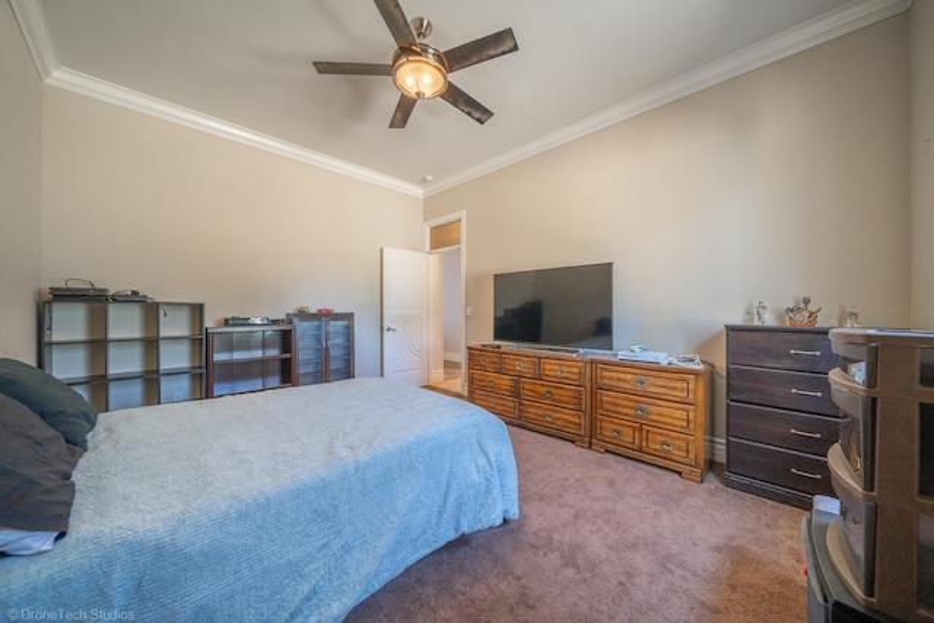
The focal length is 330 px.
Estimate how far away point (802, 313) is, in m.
2.146
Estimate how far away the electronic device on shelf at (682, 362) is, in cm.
243.3
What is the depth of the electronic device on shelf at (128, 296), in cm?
270.9
